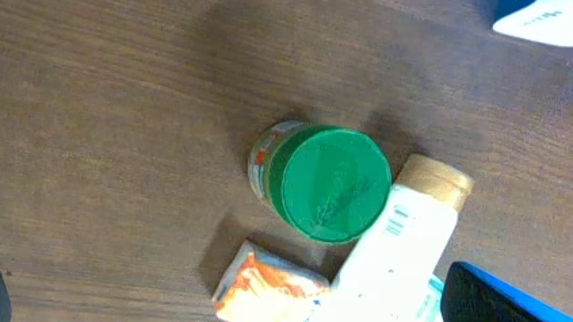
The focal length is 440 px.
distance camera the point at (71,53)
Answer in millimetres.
Its depth is about 275 millimetres.
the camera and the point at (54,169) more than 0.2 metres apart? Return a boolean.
True
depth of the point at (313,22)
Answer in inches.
It's 12.9 inches away.
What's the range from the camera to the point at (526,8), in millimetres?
327 millimetres.
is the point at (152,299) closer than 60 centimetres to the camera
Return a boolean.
True
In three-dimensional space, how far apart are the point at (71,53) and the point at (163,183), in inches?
Approximately 4.3 inches.
